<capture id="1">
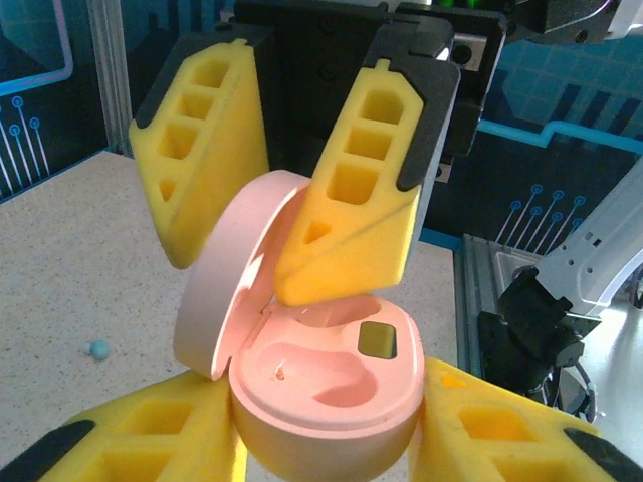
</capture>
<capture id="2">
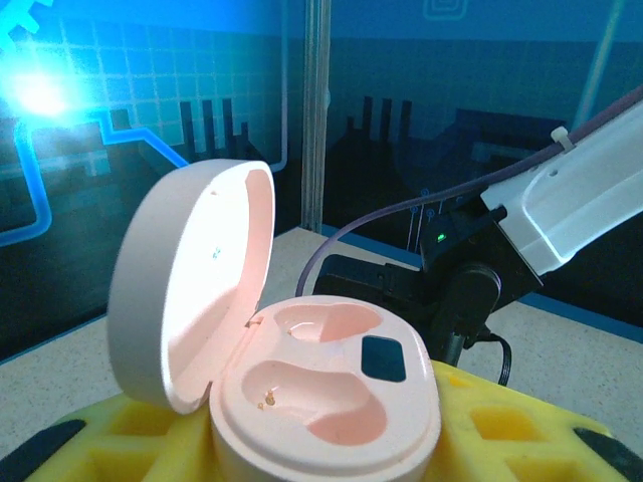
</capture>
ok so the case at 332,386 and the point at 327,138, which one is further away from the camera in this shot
the point at 327,138
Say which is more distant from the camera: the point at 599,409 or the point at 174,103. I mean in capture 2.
the point at 174,103
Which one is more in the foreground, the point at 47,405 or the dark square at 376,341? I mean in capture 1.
the dark square at 376,341
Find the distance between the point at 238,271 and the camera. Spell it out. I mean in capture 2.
four inches
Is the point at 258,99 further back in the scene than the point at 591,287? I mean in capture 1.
no
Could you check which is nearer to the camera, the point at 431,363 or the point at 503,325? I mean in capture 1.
the point at 431,363
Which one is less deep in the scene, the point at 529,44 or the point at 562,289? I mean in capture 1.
the point at 562,289
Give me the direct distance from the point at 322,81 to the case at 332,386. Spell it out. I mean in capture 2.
thirty-three inches
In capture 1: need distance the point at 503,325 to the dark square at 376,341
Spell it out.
twenty inches
